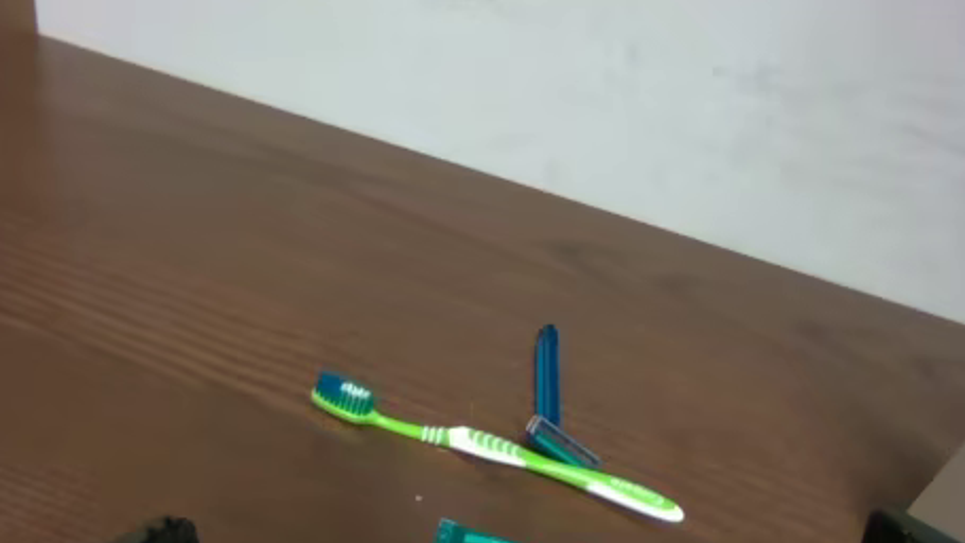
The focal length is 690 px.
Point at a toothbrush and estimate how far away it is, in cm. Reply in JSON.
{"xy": [342, 397], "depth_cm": 32.8}
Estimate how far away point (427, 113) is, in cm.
60.3
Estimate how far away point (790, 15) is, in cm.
51.2
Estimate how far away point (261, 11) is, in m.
0.587
